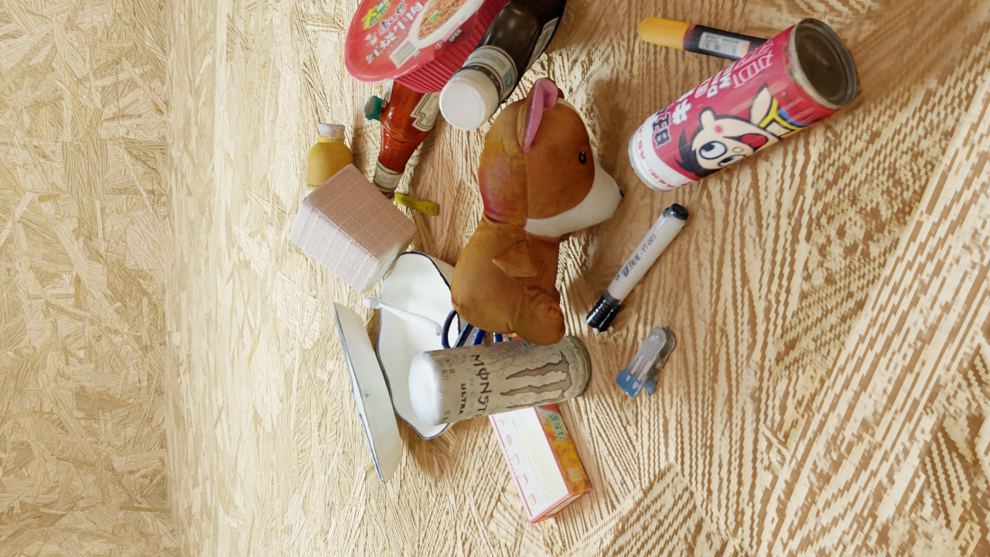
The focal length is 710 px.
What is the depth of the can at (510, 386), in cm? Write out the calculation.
Edge pixels: (408, 391), (591, 368)
Physical span ≈ 15.1 cm
Span in pixels = √((591 − 408)² + (391 − 368)²) = 184 px
Depth = focal length × physical span / span in pixels = 710 × 15.1 / 184 = 58.3 cm
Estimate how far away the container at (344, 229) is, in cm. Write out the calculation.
Edge pixels: (304, 198), (389, 269)
Physical span ≈ 12.8 cm
Span in pixels = √((389 − 304)² + (269 − 198)²) = 111 px
Depth = focal length × physical span / span in pixels = 710 × 12.8 / 111 = 81.9 cm
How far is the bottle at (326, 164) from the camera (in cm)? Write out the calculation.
Edge pixels: (318, 123), (315, 189)
Physical span ≈ 9.3 cm
Span in pixels = √((318 − 315)² + (189 − 123)²) = 66 px
Depth = focal length × physical span / span in pixels = 710 × 9.3 / 66 = 100.0 cm
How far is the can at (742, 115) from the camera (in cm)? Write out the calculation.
Edge pixels: (634, 172), (846, 49)
Physical span ≈ 15.0 cm
Span in pixels = √((846 − 634)² + (172 − 49)²) = 245 px
Depth = focal length × physical span / span in pixels = 710 × 15.0 / 245 = 43.5 cm
